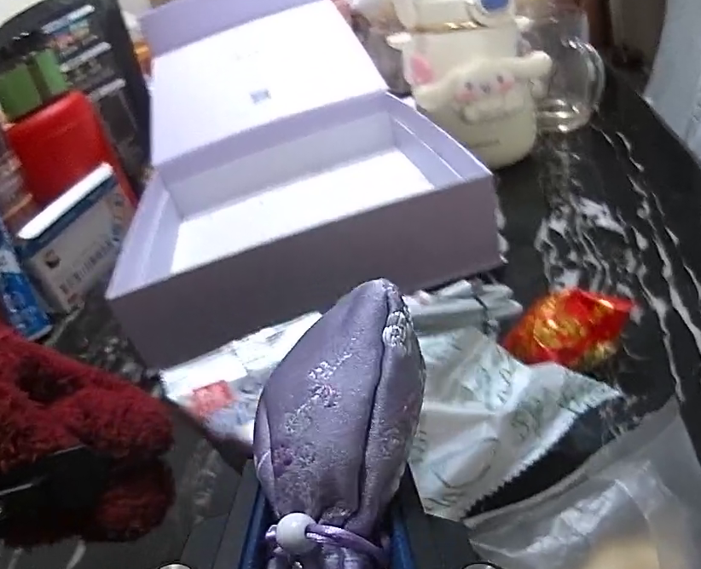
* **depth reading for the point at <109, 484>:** 14.6 centimetres
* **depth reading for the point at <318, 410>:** 9.5 centimetres
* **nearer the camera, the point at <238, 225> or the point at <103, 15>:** the point at <238, 225>
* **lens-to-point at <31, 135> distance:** 41.2 centimetres
